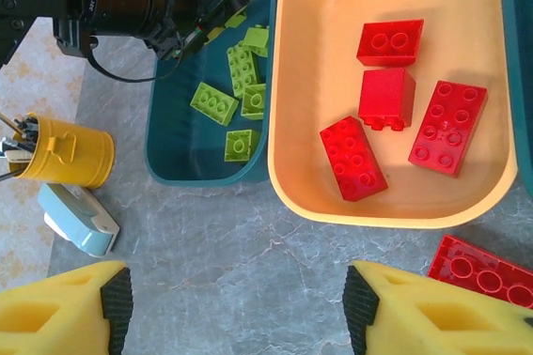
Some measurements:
If the camera turned toward the long red plastic brick located at 389,44 and badly overshot, from which edge of the view would the long red plastic brick located at 389,44 leave, left or right?
left
Hand placement for shoving the long red plastic brick located at 389,44 away from the gripper: right or left side of it, from the camera's view?
left
